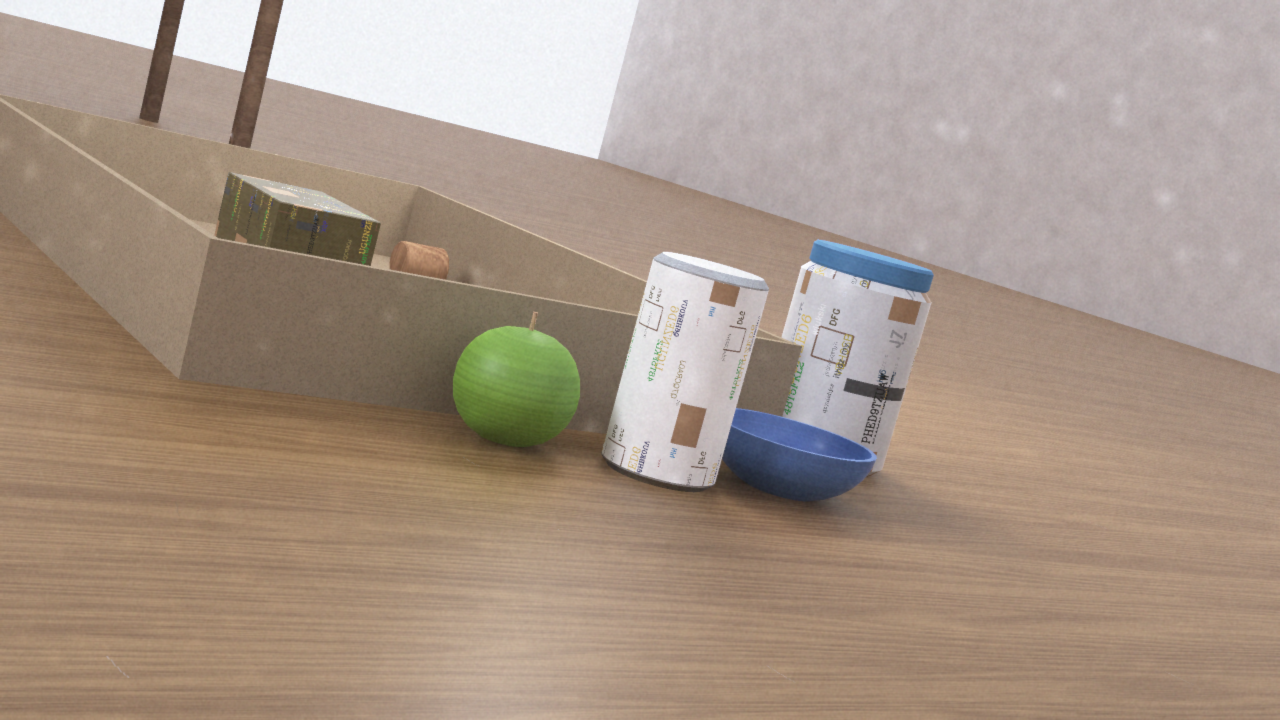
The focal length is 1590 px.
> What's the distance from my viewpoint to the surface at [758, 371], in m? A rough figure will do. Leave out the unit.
1.02
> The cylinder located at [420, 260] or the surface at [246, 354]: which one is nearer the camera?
surface at [246, 354]
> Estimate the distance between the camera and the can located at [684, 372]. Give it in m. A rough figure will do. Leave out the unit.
0.85
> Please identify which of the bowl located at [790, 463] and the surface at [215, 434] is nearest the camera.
surface at [215, 434]
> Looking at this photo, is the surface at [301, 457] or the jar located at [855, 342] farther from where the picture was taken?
jar located at [855, 342]
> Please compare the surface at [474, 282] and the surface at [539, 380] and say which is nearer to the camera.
surface at [539, 380]
